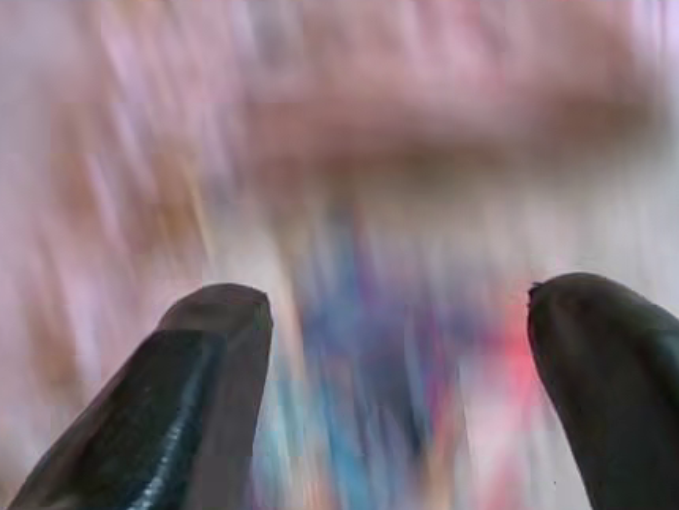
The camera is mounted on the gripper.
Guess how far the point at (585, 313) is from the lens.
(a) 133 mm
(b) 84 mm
(b)
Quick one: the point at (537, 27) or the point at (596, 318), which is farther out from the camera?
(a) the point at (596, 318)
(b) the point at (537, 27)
(b)
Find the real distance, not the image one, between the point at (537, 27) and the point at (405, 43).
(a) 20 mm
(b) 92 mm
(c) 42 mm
(b)
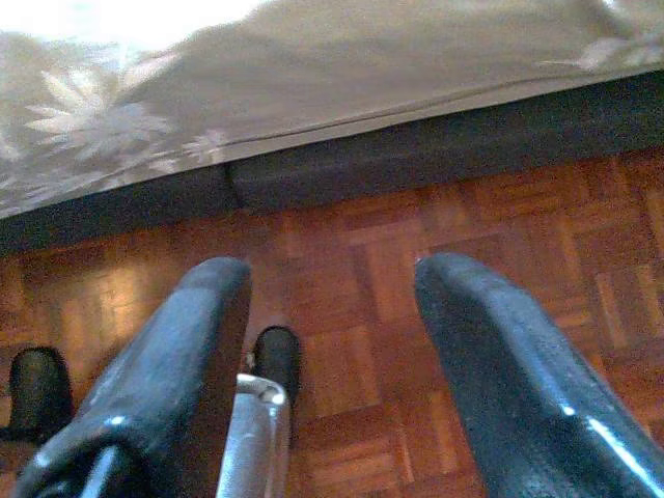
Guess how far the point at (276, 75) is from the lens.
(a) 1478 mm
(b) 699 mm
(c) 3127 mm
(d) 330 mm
(d)
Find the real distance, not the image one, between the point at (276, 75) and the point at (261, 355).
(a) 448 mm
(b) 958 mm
(a)
